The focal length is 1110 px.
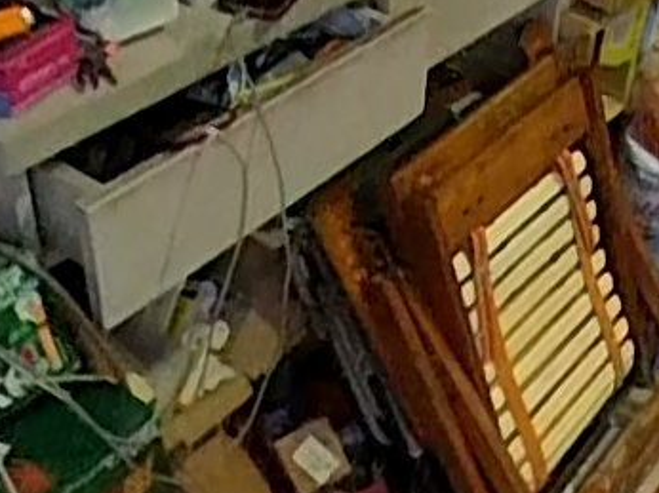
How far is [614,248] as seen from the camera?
6.681ft

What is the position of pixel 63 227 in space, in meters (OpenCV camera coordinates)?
(-0.281, -0.021, 1.213)

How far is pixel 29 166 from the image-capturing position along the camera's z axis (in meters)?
1.127

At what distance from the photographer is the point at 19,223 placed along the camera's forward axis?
3.953 ft

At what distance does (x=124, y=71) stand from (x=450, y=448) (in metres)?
0.799

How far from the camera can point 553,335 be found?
1.860 metres

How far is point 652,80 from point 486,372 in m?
1.021

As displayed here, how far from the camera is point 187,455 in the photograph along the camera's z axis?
5.275ft

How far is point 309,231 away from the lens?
158.1 cm

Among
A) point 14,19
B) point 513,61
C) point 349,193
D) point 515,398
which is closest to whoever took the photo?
point 14,19

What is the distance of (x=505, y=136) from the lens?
1.678 m

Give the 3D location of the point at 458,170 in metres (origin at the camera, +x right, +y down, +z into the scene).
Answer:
(0.192, -0.114, 1.642)

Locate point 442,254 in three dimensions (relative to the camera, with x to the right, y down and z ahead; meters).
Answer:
(0.169, 0.012, 1.648)

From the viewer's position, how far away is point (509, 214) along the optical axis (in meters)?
1.728

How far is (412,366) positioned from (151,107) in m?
0.652

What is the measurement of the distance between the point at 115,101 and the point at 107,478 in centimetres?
37.6

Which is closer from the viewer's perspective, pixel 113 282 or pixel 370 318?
pixel 113 282

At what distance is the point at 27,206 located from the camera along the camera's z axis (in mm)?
1198

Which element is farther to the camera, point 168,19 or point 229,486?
point 229,486

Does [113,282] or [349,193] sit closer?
[113,282]

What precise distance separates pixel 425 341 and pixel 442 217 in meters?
0.186

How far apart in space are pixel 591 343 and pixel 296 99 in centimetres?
81.4

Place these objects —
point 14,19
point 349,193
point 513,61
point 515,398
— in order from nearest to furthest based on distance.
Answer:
point 14,19 < point 349,193 < point 515,398 < point 513,61
